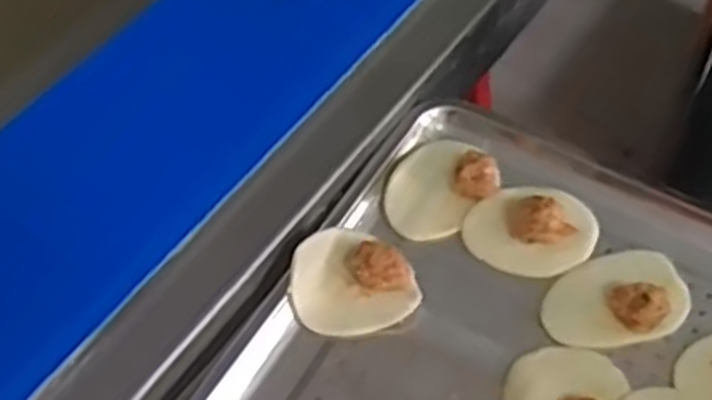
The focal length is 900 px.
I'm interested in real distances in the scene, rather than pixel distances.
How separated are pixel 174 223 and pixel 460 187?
0.750ft

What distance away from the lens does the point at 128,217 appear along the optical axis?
76.3cm

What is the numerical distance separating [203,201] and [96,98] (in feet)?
0.49

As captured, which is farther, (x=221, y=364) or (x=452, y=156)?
(x=452, y=156)

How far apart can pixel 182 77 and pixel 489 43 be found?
30.7 cm

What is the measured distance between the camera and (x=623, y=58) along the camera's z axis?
5.873ft

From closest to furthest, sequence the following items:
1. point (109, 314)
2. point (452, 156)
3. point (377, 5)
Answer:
point (109, 314)
point (452, 156)
point (377, 5)

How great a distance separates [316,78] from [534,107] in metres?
1.17

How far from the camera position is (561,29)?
70.84 inches

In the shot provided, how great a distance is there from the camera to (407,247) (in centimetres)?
71.9

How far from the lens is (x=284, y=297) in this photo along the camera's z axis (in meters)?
0.68

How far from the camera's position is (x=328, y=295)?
2.249 ft

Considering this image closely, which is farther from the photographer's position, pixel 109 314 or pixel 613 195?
pixel 613 195

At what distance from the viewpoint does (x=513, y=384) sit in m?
0.64

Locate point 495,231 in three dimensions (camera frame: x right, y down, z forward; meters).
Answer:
(0.114, 0.026, 0.720)

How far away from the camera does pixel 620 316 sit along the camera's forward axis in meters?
0.66

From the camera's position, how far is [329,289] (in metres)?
0.69

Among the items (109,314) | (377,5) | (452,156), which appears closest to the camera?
(109,314)

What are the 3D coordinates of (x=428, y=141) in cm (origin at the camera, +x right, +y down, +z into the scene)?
(6.2, -5.0, 76.2)

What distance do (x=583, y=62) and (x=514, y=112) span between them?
0.568ft

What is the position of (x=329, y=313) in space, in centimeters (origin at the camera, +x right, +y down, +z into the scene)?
(-1.9, 8.6, 68.2)

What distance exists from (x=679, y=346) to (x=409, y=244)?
22.2 cm

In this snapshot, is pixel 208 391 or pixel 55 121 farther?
pixel 55 121
